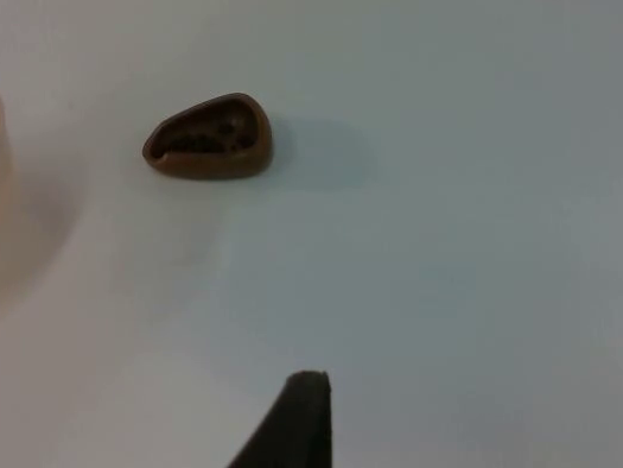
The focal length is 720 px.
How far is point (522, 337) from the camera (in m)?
0.44
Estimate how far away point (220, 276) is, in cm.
47.9
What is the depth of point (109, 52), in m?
0.64
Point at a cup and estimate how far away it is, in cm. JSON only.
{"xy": [210, 138], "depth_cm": 53.1}
